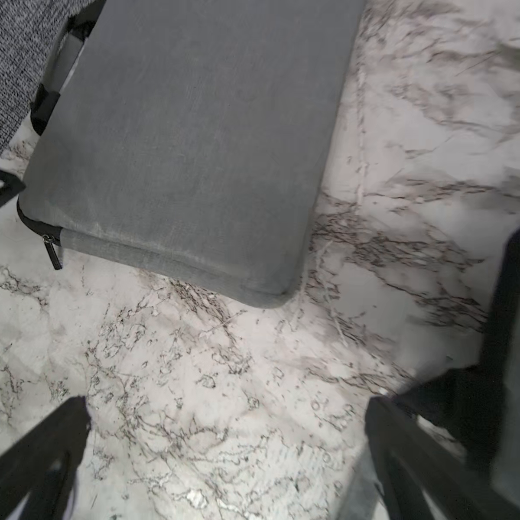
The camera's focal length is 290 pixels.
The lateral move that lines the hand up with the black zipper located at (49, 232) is 179 mm to the left.
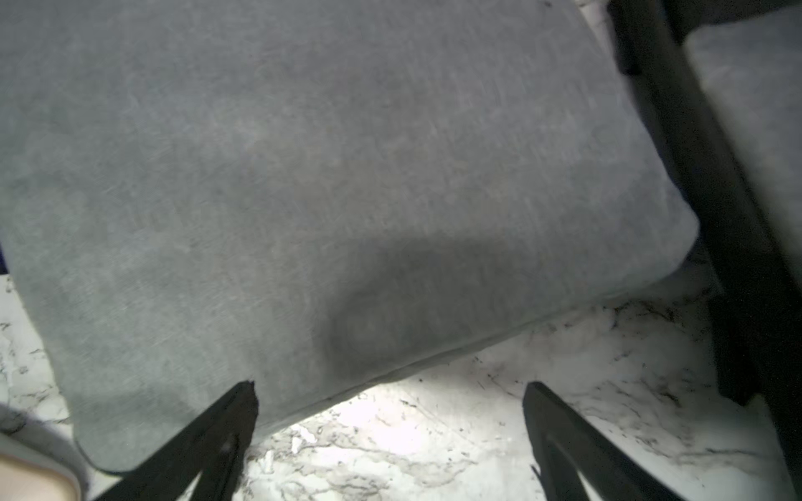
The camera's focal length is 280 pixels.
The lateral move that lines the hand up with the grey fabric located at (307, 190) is 42 mm to the left.
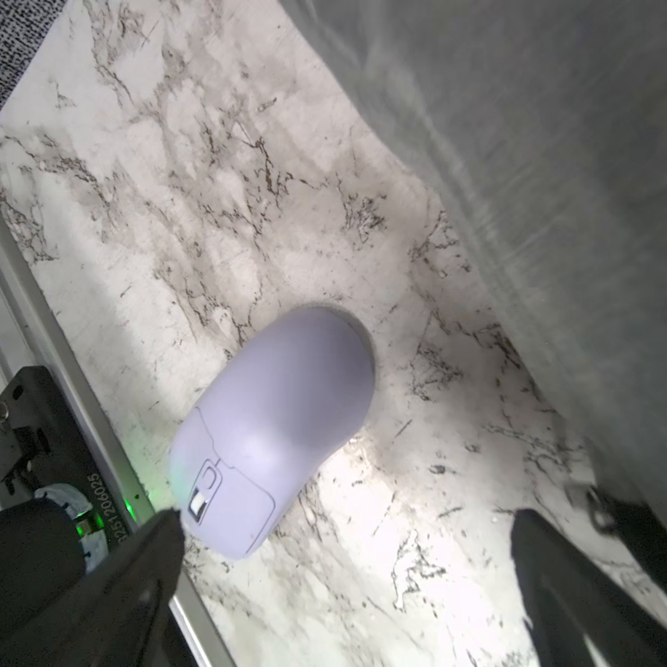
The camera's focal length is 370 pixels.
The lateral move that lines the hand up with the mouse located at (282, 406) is 28 mm to the left.
